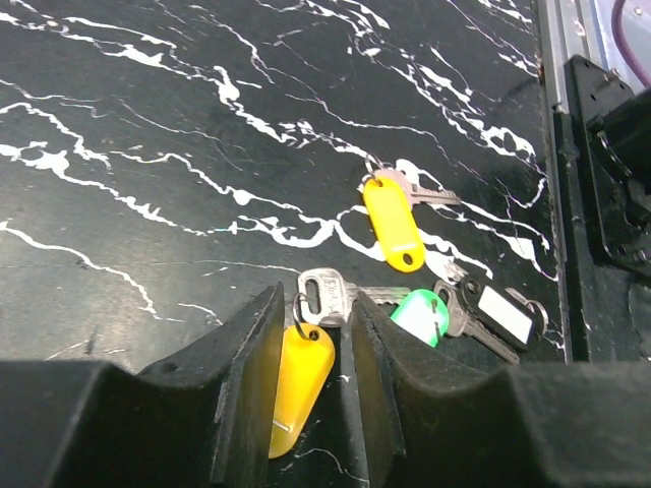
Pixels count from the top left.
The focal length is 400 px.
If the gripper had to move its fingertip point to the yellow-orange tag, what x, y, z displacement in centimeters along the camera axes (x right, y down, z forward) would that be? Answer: (-0.4, 2.7, -1.0)
